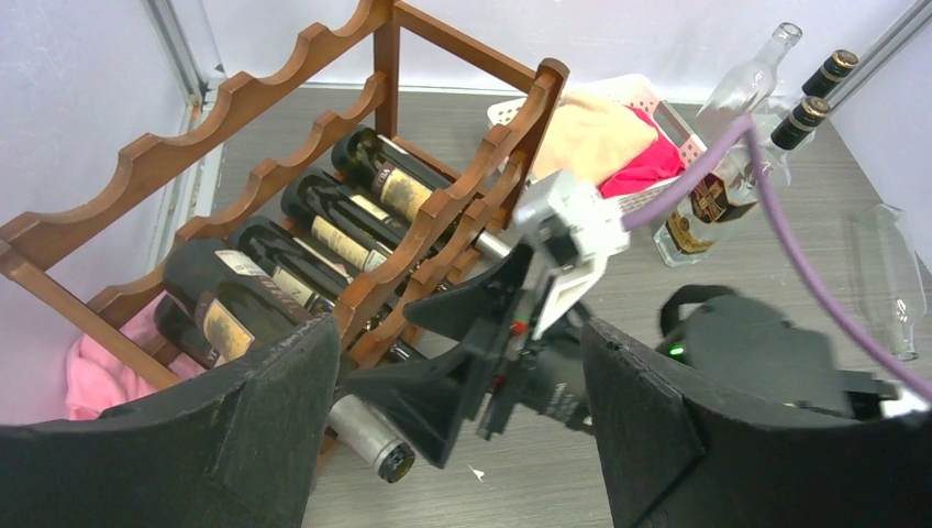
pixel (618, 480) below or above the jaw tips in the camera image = below
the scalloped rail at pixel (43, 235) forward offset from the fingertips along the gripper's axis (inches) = 5.4
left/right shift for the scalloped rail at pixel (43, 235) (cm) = left 28.1
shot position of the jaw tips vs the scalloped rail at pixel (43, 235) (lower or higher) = lower
